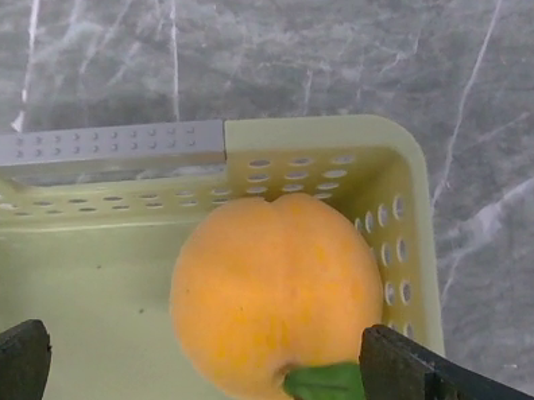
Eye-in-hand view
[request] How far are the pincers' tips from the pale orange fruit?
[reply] 4cm away.
